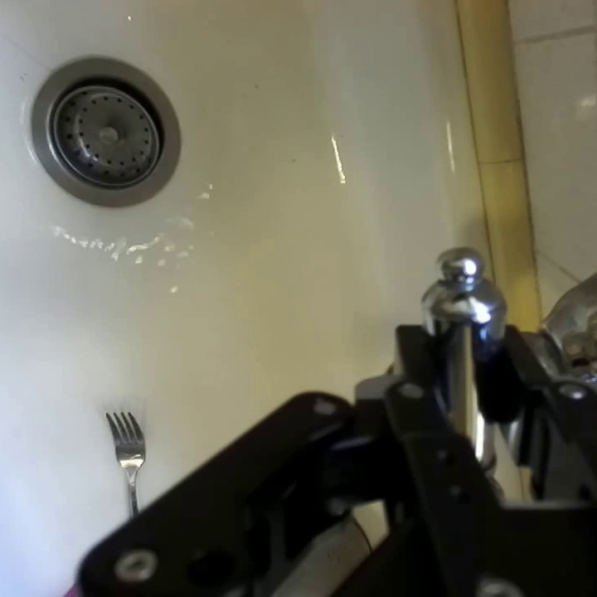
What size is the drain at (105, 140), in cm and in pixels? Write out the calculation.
Real span ≈ 11.9 cm
Edge pixels: (105, 58), (105, 206)
Span in the image = 206 - 58 = 148 px
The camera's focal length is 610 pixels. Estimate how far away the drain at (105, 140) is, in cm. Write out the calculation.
Distance = focal length * real span / span in the image = 610 * 11.9 / 148 = 49.0 cm
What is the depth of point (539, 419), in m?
0.127
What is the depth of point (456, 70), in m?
0.375
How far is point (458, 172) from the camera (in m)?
0.400
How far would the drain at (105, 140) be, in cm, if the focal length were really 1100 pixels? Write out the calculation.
Distance = focal length * real span / span in the image = 1100 * 11.9 / 148 = 88.4 cm
